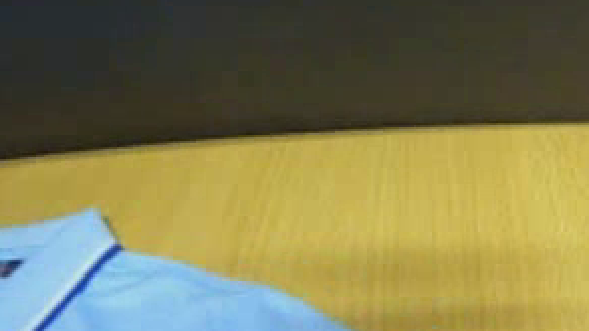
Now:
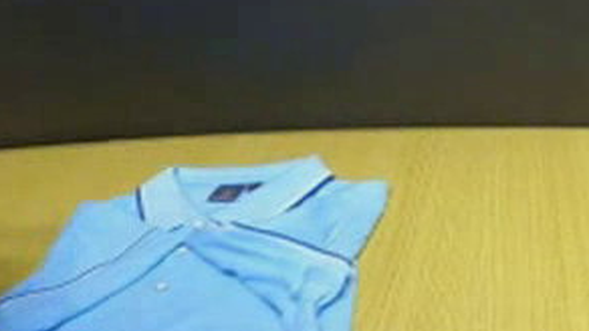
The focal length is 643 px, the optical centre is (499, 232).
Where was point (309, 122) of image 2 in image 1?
[113, 140]
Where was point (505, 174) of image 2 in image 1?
[399, 234]
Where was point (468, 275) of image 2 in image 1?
out of view
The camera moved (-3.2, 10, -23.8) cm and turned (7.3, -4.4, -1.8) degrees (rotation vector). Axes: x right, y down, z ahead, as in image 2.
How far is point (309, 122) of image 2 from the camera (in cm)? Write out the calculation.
Match in image 1: (113, 140)
Lens distortion: too large to triangulate
Depth by eye: about 63.7 cm
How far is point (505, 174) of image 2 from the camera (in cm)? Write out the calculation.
Match in image 1: (399, 234)
Lens distortion: too large to triangulate
Depth by eye: about 56.8 cm
